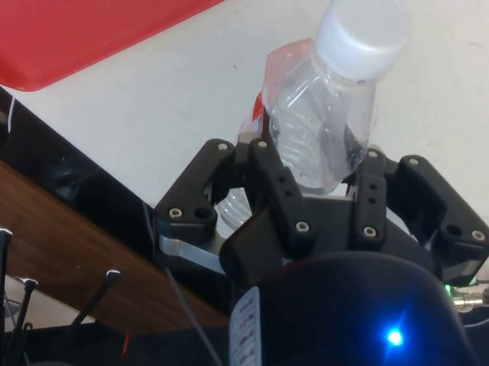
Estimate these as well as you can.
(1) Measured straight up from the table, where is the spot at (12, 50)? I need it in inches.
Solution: It's 0.0 in up.
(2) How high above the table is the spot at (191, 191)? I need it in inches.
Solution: It's 12.8 in up.
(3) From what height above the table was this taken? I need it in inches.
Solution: It's 16.2 in up.
